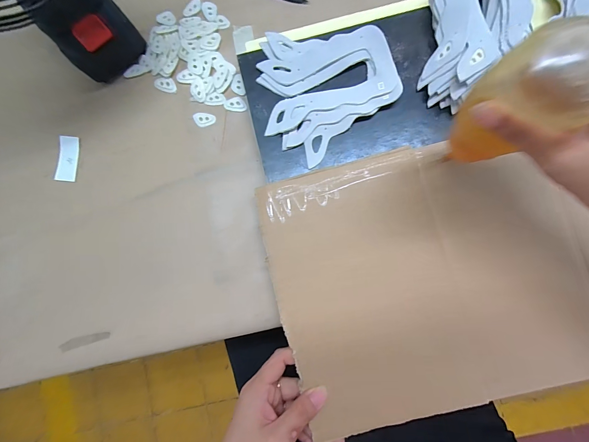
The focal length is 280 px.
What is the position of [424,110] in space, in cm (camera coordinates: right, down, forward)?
(13.0, -11.1, 28.3)

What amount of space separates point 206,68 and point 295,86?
11.3 centimetres

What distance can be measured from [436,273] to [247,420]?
0.703ft

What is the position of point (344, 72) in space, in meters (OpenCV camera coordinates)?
(0.052, -0.152, 0.291)

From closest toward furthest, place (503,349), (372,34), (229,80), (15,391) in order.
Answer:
(503,349), (372,34), (229,80), (15,391)

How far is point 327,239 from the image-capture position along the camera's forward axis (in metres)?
0.280

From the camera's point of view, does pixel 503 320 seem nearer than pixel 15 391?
Yes

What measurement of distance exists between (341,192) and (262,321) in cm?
15.6

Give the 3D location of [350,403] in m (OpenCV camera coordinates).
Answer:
(0.052, 0.168, 0.262)

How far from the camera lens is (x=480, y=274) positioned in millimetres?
269

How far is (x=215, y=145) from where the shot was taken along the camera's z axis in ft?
1.050

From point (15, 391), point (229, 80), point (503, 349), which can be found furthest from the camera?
point (15, 391)

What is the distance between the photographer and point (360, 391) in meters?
0.263

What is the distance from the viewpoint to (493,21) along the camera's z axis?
0.265 meters

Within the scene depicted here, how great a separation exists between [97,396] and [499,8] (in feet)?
4.788

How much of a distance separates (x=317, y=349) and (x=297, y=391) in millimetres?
42

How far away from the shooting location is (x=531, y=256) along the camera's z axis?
0.266 meters

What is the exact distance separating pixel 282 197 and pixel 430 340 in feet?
0.642

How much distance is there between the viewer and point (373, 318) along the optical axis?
0.892 feet

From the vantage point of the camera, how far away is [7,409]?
0.985 metres

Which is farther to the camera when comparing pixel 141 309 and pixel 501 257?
pixel 141 309

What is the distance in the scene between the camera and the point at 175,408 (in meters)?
1.010

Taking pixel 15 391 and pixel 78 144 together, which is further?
pixel 15 391
